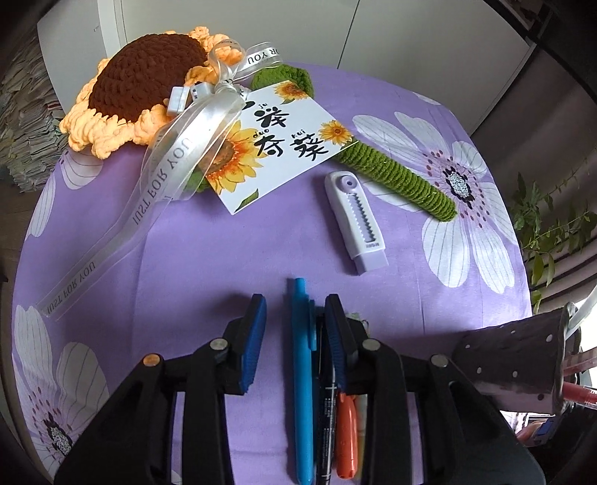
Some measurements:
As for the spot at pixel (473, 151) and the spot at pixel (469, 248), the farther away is the spot at pixel (473, 151).
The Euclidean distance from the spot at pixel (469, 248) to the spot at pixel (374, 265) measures 12 centimeters.
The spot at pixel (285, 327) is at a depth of 13 centimeters.
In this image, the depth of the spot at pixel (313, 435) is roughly 10 centimeters.
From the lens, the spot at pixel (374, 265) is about 14 centimeters away.
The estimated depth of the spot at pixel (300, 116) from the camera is 16 centimeters.
